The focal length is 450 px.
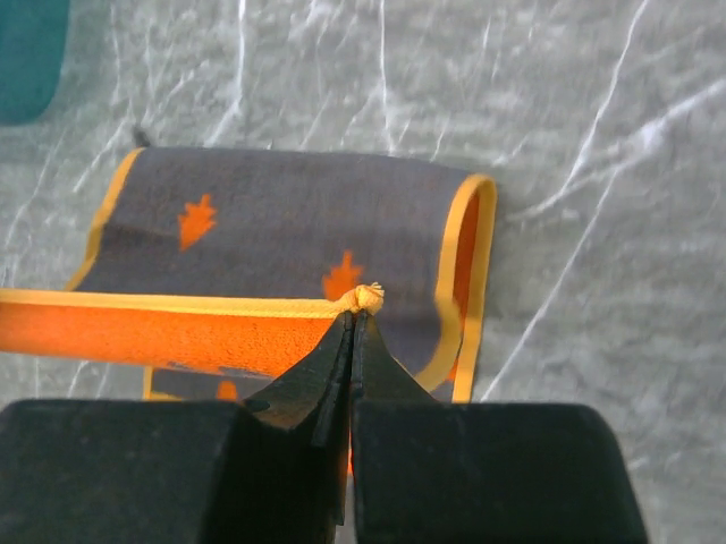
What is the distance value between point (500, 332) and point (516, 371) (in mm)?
23

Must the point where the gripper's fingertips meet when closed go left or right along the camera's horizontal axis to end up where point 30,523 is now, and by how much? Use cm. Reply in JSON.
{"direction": "left", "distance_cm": 1.7}

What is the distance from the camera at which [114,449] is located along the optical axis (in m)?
0.032

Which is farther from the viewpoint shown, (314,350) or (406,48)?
(406,48)

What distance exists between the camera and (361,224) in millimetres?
273

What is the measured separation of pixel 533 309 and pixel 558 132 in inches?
3.93

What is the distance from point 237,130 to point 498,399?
9.93 inches

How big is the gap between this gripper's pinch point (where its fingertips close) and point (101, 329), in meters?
0.124

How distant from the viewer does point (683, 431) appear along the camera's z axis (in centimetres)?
22.5

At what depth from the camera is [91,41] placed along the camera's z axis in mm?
374

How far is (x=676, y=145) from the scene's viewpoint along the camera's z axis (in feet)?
0.742

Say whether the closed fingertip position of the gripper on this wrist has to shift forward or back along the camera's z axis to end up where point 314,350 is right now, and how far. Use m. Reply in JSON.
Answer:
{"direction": "back", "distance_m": 0.041}

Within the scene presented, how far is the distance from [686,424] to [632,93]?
17.3 cm

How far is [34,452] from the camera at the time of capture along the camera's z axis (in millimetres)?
32

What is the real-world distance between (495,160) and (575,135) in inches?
1.74

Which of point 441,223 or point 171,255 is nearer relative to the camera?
point 441,223

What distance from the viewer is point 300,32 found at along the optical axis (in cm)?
30.4

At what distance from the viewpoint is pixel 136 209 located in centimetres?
33.4

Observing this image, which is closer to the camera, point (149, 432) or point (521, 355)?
point (149, 432)

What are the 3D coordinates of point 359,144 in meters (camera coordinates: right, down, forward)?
(-0.008, -0.081, 0.288)

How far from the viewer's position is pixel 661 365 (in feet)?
0.748

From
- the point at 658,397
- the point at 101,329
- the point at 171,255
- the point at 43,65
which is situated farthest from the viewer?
the point at 43,65

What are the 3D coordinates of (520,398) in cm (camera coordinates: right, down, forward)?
(8.4, 7.3, 25.3)

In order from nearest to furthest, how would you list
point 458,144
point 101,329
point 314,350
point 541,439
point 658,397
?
point 541,439
point 314,350
point 101,329
point 658,397
point 458,144

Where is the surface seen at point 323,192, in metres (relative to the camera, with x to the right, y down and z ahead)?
(-0.031, -0.050, 0.286)

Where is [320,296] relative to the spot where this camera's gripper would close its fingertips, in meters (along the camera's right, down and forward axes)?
(-0.026, -0.002, 0.127)

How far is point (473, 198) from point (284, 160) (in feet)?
0.431
